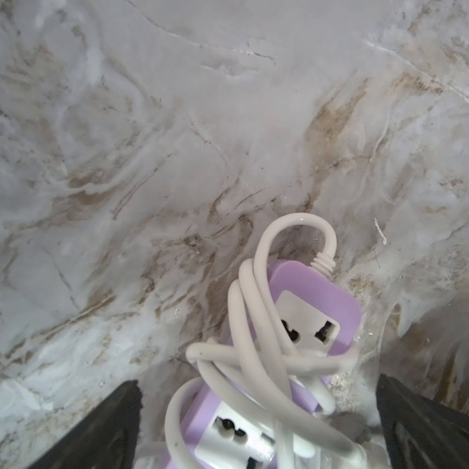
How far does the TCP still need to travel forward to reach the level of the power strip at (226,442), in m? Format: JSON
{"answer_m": 0.015}

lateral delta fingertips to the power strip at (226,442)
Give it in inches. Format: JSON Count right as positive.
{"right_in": -0.7}

